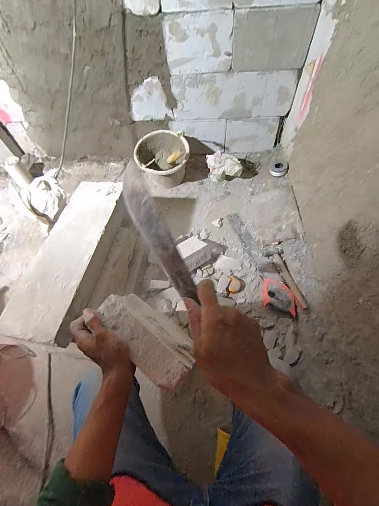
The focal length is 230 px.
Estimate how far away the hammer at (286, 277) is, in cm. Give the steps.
Edge pixels: (270, 249), (308, 307)
Actual size across the line of sight ~ 28.2 cm
Size in the image = sqrt((308 - 270)**2 + (307 - 249)**2) = 69 px
Depth = focal length * actual size / size in the image = 230 * 28.2 / 69 = 94.0 cm
